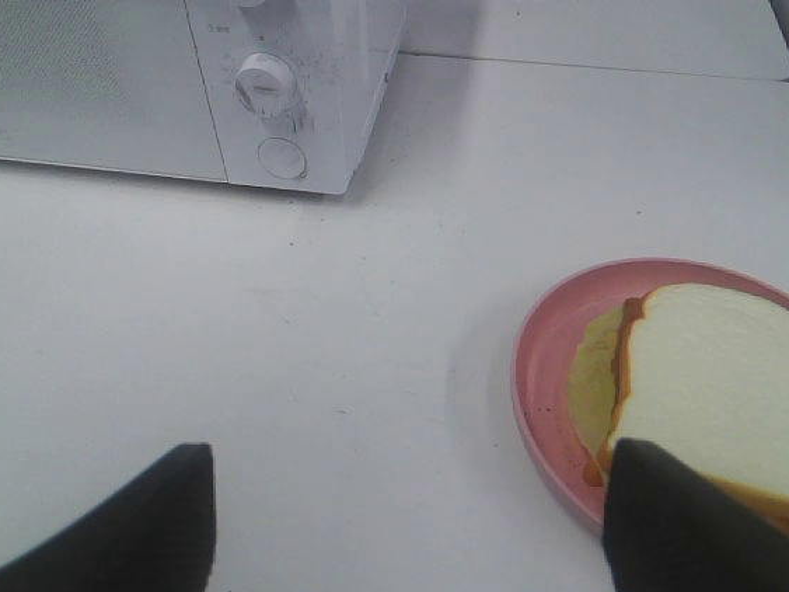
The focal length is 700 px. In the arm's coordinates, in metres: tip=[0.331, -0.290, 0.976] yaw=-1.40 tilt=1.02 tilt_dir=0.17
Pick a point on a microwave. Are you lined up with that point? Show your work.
Microwave: at (237, 91)
Spot straight below the gripper: below the picture
Error right in the picture ≈ -0.105 m
Error up in the picture ≈ 0.344 m
Picture right, in the arm's axes = (cos(yaw), sin(yaw)) = (cos(-1.40), sin(-1.40)) = (0.170, -0.985)
Picture up, in the arm's axes = (-sin(yaw), cos(yaw)) = (0.985, 0.170)
Move = error right × picture right + error up × picture up = -0.105 × (0.170, -0.985) + 0.344 × (0.985, 0.170) = (0.321, 0.162) m
New position = tip + move = (0.331, -0.290) + (0.321, 0.162) = (0.652, -0.128) m
Length of the move = √(0.321² + 0.162²) = 0.360 m
Lined up (within 0.02 m)? 0.360 ≥ 0.02, so no
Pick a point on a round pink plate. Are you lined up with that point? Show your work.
Round pink plate: at (552, 330)
Spot straight below the gripper: below the picture
Error right in the picture ≈ 0.097 m
Error up in the picture ≈ 0.207 m
Picture right, in the arm's axes = (cos(yaw), sin(yaw)) = (cos(-1.40), sin(-1.40)) = (0.170, -0.985)
Picture up, in the arm's axes = (-sin(yaw), cos(yaw)) = (0.985, 0.170)
Move = error right × picture right + error up × picture up = 0.097 × (0.170, -0.985) + 0.207 × (0.985, 0.170) = (0.220, -0.060) m
New position = tip + move = (0.331, -0.290) + (0.220, -0.060) = (0.551, -0.350) m
Length of the move = √(0.220² + (-0.060)²) = 0.228 m
Lined up (within 0.02 m)? 0.228 ≥ 0.02, so no
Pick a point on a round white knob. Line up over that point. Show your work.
Round white knob: at (265, 77)
Spot straight below the gripper: below the picture
Error right in the picture ≈ -0.084 m
Error up in the picture ≈ 0.341 m
Picture right, in the arm's axes = (cos(yaw), sin(yaw)) = (cos(-1.40), sin(-1.40)) = (0.170, -0.985)
Picture up, in the arm's axes = (-sin(yaw), cos(yaw)) = (0.985, 0.170)
Move = error right × picture right + error up × picture up = -0.084 × (0.170, -0.985) + 0.341 × (0.985, 0.170) = (0.322, 0.141) m
New position = tip + move = (0.331, -0.290) + (0.322, 0.141) = (0.653, -0.149) m
Length of the move = √(0.322² + 0.141²) = 0.352 m
Lined up before moving (within 0.02 m)? 0.352 ≥ 0.02, so no
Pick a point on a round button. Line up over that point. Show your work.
Round button: at (280, 157)
Spot straight below the gripper: below the picture
Error right in the picture ≈ -0.085 m
Error up in the picture ≈ 0.352 m
Picture right, in the arm's axes = (cos(yaw), sin(yaw)) = (cos(-1.40), sin(-1.40)) = (0.170, -0.985)
Picture up, in the arm's axes = (-sin(yaw), cos(yaw)) = (0.985, 0.170)
Move = error right × picture right + error up × picture up = -0.085 × (0.170, -0.985) + 0.352 × (0.985, 0.170) = (0.332, 0.144) m
New position = tip + move = (0.331, -0.290) + (0.332, 0.144) = (0.663, -0.146) m
Length of the move = √(0.332² + 0.144²) = 0.362 m
Lined up before moving (within 0.02 m)? 0.362 ≥ 0.02, so no
